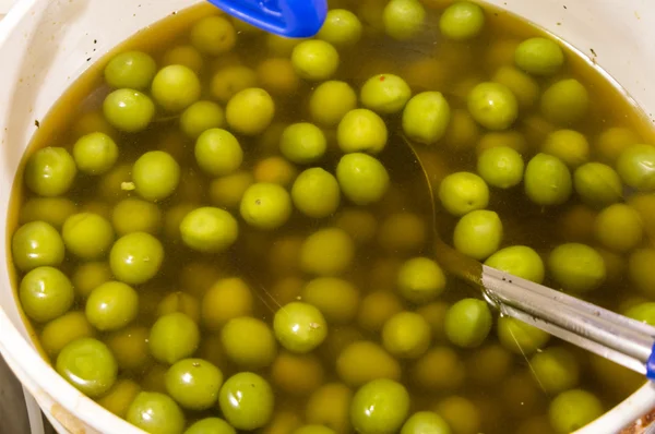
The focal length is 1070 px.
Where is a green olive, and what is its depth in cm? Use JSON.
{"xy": [87, 366], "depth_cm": 38.4}
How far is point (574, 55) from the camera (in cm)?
49.1
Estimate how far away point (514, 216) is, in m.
0.43
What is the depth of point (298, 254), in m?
0.43
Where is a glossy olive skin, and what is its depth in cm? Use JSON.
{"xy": [247, 401], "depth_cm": 38.0}
